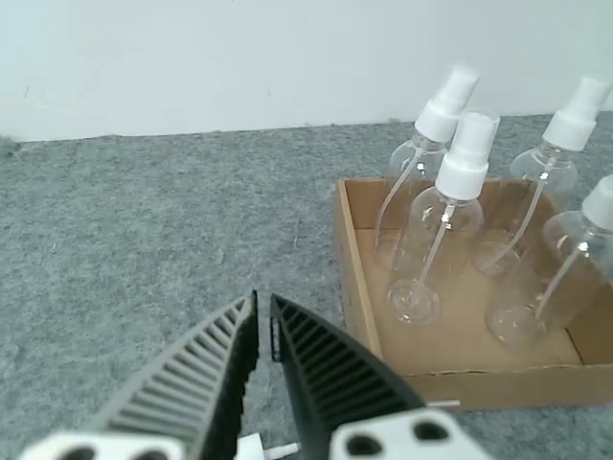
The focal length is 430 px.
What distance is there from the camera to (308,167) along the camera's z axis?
1.510ft

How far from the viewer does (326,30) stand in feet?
1.536

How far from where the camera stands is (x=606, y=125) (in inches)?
20.57

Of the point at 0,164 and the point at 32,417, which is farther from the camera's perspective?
the point at 0,164

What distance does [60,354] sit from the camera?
0.979ft

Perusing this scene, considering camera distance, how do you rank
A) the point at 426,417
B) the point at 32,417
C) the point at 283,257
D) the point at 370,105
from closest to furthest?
the point at 426,417 → the point at 32,417 → the point at 283,257 → the point at 370,105

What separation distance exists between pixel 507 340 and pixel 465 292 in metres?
0.049

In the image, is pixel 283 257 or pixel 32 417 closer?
pixel 32 417

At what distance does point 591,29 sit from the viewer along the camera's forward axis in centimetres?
49.4

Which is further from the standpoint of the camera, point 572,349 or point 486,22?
point 486,22

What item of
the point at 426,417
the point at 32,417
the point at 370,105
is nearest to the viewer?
the point at 426,417

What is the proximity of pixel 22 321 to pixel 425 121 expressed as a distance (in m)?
0.317

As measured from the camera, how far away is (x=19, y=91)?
46.5cm

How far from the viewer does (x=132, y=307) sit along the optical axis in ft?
1.072

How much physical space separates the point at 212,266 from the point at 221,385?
0.270 meters

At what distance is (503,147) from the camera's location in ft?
1.659

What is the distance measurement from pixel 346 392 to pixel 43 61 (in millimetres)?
501

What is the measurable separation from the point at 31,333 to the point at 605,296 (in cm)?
40.0

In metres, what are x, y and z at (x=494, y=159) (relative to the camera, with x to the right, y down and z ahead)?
(0.215, -0.086, 0.493)

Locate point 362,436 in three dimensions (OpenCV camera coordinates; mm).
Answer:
(10, 35, 76)

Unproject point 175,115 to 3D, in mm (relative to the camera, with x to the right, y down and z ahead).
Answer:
(-156, -143, 518)

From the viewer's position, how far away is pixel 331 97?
1.740 ft

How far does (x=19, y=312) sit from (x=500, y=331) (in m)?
0.355
